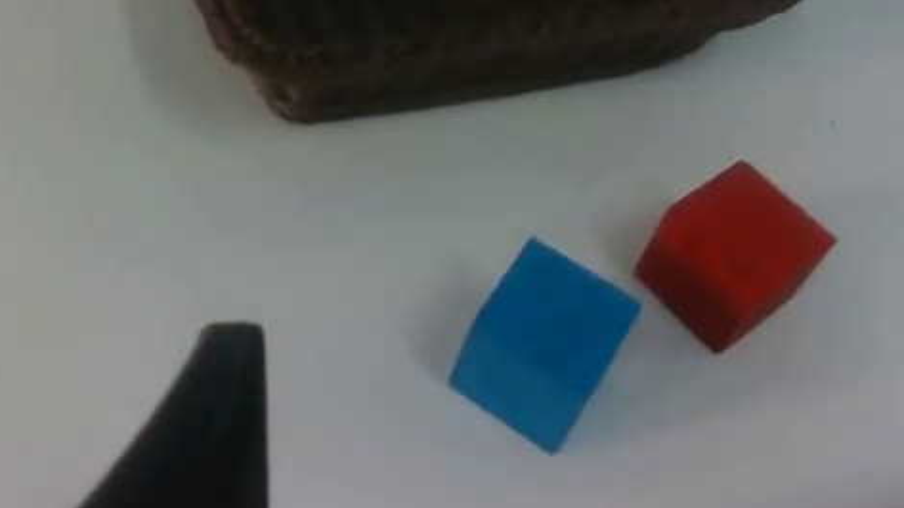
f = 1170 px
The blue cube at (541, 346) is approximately 1.9 in in width.
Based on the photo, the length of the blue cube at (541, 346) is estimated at 2.7 in.
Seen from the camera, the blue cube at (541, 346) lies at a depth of 17.0 in.
